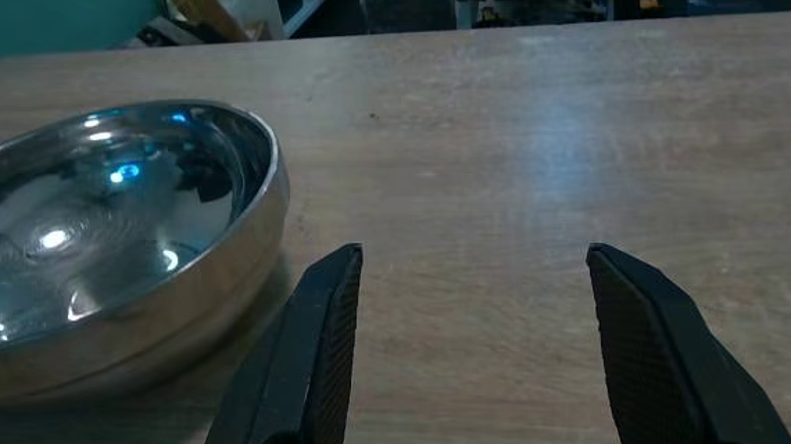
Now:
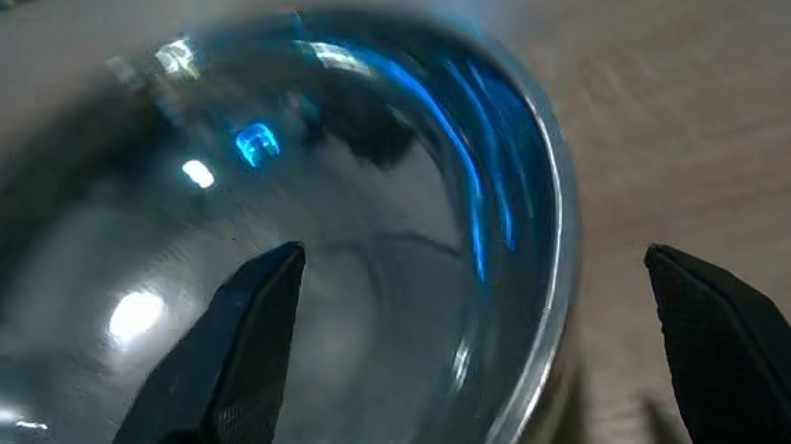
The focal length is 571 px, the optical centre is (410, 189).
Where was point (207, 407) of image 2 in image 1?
on the gripper
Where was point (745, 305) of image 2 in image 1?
on the gripper
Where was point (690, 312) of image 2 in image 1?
on the gripper
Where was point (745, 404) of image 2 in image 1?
on the gripper
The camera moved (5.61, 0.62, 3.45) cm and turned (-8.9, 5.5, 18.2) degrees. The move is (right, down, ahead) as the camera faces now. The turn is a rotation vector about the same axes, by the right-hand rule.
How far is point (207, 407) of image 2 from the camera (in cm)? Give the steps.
In image 1: it moves with the camera, so can't triangulate
Depth by eye ≈ 6.4 cm
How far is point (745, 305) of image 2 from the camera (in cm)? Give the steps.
In image 1: it moves with the camera, so can't triangulate
Depth by eye ≈ 10.6 cm
